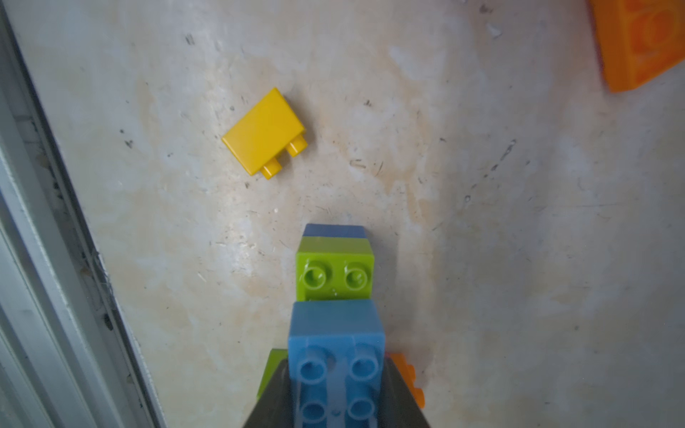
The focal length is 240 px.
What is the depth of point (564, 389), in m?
0.165
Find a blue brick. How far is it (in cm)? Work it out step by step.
Pixel: (336, 337)
Endpoints: (288, 363), (382, 363)
Span in the image = 382 - 288 = 94 px
True span: about 3.1 cm
Distance from the camera = focal length * true span / span in the image = 240 * 3.1 / 94 = 7.9 cm
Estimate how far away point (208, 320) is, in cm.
14.7
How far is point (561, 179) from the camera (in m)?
0.125
